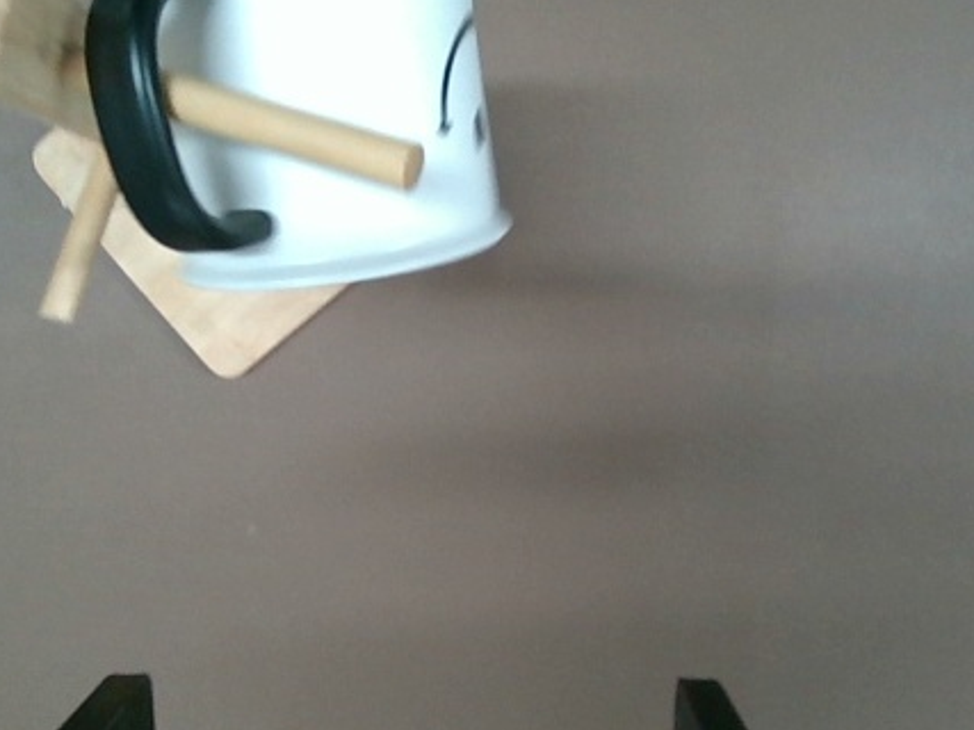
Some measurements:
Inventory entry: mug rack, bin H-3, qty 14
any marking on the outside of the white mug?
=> Yes, there's a thin black curved line and a small dark mark near its right side.
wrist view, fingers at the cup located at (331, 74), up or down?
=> Up
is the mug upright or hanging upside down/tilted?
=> It's hanging tilted on a wooden peg, not standing upright.
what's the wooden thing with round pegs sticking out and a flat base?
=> a mug stand
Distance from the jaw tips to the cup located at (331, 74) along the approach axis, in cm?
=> 2.4 cm
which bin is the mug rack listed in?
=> bin H-3
